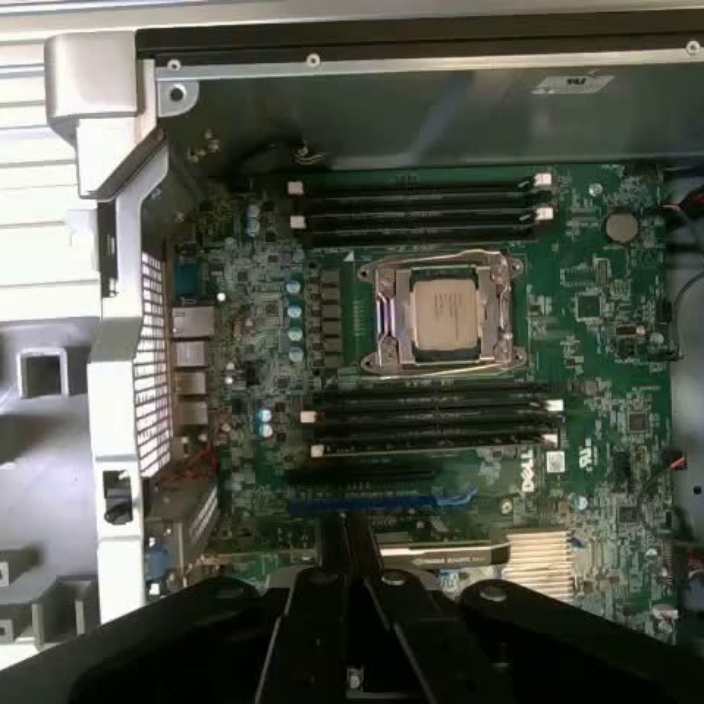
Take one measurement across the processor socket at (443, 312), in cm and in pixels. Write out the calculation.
Physical size ≈ 8.1 cm
Edges: (377, 315), (510, 310)
Size in pixels = sqrt((510 - 377)^2 + (315 - 310)^2) = 133 px
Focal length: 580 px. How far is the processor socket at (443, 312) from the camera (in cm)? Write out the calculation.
Distance = focal length * physical size / size in pixels = 580 * 8.1 / 133 = 35.3 cm
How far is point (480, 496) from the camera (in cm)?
35.9
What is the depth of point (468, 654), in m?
0.080
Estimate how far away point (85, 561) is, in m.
0.375
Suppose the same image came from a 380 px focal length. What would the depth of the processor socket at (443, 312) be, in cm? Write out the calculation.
Distance = focal length * physical size / size in pixels = 380 * 8.1 / 133 = 23.1 cm
